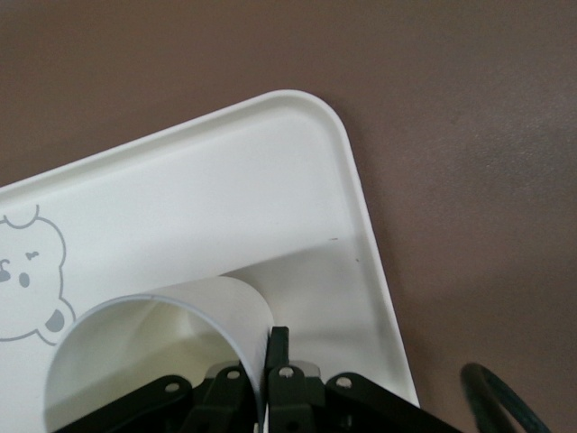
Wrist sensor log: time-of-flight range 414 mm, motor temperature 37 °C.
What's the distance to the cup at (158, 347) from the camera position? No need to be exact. 0.18 metres.
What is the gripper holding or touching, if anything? The gripper appears to be gripping the rim of a white cup.
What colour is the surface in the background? The background surface is a plain brown.
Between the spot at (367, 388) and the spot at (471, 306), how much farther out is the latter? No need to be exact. 0.07 metres.
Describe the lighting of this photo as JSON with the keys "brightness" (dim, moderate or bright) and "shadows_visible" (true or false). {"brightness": "moderate", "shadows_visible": true}
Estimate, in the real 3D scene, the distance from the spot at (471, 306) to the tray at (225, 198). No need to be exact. 0.14 metres.
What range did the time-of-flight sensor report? The time-of-flight sensor reported a range of 414 mm.
